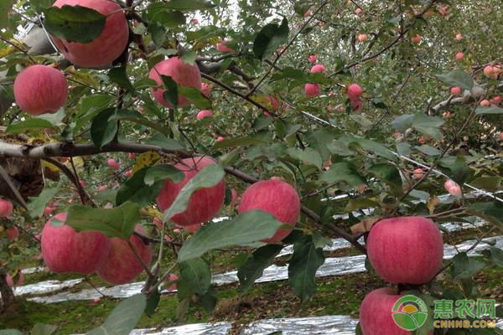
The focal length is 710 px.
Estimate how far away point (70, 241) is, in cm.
83.9
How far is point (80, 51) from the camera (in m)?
0.78
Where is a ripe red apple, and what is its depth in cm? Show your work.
Position in the image: (406, 249)
Endpoints: (366, 243), (443, 255)
Apparent size = √((443 − 366)² + (255 − 243)²) = 78 px
Real size ≈ 9.1 cm
Distance from the camera = focal length × real size / apparent size = 710 × 9.1 / 78 = 82.8 cm
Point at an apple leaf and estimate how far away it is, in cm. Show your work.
Position in the image: (230, 234)
Endpoints: (178, 251), (276, 219)
Apparent size = √((276 − 178)² + (251 − 219)²) = 103 px
Real size ≈ 8.8 cm
Distance from the camera = focal length × real size / apparent size = 710 × 8.8 / 103 = 60.7 cm
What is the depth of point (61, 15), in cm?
68.4
